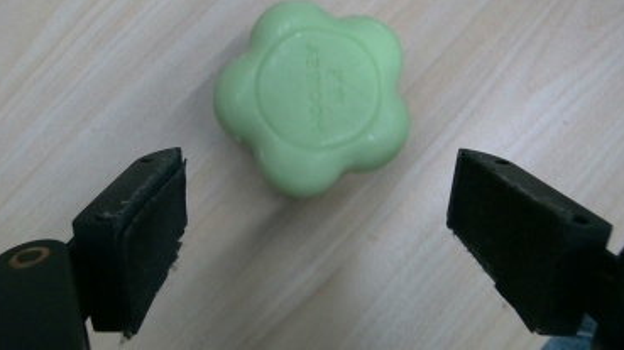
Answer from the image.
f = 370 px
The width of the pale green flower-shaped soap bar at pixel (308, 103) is 6.1 cm.
